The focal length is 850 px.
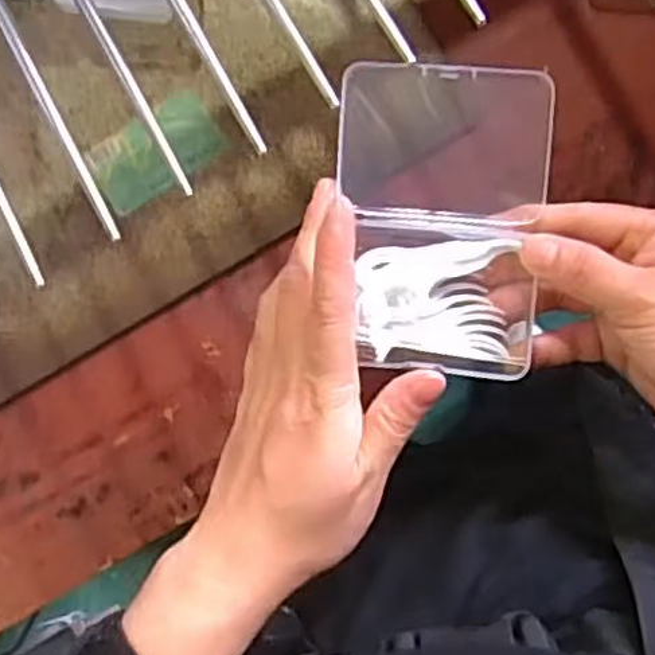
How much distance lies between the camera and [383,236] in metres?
0.353

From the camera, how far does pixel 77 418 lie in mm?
472

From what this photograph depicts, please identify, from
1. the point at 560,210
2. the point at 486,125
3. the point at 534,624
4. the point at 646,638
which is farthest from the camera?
the point at 486,125

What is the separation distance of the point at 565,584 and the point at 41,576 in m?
0.285

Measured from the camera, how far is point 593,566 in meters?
0.320

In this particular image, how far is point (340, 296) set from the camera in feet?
1.052

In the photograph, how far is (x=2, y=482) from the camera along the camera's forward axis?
0.474 metres

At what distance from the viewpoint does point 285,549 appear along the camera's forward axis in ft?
1.057

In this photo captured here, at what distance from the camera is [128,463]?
0.468 m

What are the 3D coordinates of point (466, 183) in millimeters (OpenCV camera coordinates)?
(76, -78, 458)

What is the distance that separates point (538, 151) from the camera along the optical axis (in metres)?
0.445

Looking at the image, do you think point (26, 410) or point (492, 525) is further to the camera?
point (26, 410)

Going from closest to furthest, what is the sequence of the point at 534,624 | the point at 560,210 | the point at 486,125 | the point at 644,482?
the point at 534,624 < the point at 560,210 < the point at 644,482 < the point at 486,125

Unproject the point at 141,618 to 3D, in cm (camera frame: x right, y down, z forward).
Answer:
(-6.9, 11.0, 33.2)

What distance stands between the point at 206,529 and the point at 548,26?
308 millimetres

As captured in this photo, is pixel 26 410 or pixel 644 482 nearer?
pixel 644 482

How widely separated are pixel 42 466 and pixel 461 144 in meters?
0.282

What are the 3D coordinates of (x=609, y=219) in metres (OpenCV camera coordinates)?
(0.112, -0.043, 0.326)

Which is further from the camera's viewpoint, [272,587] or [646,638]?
[272,587]

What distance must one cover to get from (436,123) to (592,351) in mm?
163

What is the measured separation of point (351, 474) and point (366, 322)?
0.060 meters

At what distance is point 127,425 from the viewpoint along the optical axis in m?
0.469

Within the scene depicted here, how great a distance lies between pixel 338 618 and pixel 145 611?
0.262ft
